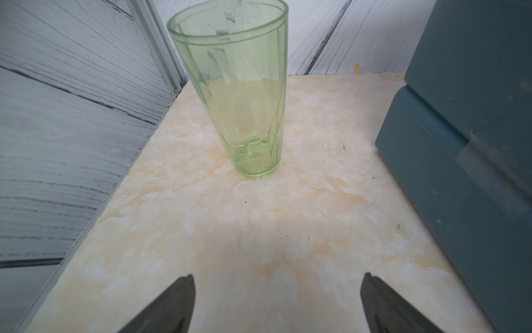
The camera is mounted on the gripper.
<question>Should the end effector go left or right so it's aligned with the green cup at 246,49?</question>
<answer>I'm going with left.</answer>
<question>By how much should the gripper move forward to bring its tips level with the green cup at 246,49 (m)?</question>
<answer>I'd say 0.071 m.</answer>
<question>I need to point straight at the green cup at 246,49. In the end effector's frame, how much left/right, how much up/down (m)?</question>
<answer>You'd move 0.015 m left and 0.101 m up.</answer>
